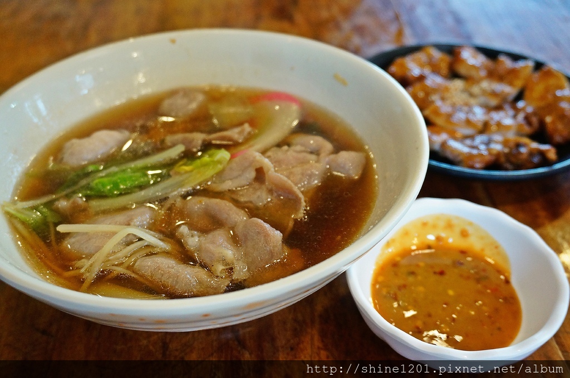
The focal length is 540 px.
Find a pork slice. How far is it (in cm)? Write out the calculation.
Pixel: (179, 277)
Opposite edges: (132, 265), (224, 288)
Size in the image = √((224 − 132)² + (288 − 265)²) = 95 px
Real size ≈ 3.8 cm
Depth = focal length × real size / size in the image = 540 × 3.8 / 95 = 21.6 cm
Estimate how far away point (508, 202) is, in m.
0.29
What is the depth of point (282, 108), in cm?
30.6
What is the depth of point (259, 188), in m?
0.26
